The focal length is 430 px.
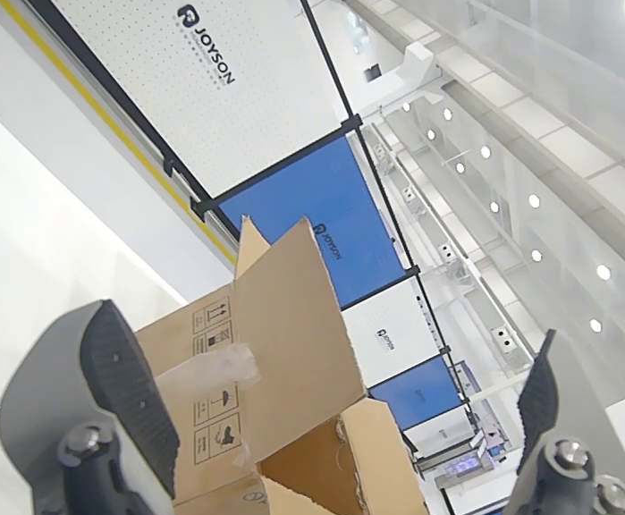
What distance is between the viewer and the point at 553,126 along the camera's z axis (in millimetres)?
6263

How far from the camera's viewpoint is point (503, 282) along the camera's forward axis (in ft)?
23.853

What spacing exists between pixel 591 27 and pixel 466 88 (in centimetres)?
240.8

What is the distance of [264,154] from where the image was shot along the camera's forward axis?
271.7 centimetres

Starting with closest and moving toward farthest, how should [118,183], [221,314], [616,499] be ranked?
[616,499] → [221,314] → [118,183]

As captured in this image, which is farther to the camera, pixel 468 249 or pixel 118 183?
pixel 468 249

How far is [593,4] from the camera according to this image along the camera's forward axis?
5095 millimetres

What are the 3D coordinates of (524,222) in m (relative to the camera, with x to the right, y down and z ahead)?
(3.550, -0.600, 7.097)

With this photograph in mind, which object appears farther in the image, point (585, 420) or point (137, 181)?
point (137, 181)

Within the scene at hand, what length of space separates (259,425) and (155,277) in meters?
0.399

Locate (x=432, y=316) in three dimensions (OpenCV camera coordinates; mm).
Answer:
(1154, 568, 4027)

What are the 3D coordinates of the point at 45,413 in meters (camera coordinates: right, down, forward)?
(-0.052, 0.030, 0.081)

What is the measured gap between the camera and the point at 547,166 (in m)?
6.484

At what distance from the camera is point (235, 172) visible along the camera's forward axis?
275.7cm

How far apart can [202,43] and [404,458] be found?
2.269m

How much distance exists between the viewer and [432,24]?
26.241ft

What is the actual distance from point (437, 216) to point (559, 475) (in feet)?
26.115

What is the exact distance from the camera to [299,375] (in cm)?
36.2

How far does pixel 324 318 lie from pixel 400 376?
435.7cm

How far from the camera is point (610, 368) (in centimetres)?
588.8

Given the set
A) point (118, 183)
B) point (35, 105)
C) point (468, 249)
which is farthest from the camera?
point (468, 249)

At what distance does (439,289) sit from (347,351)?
7.138 m
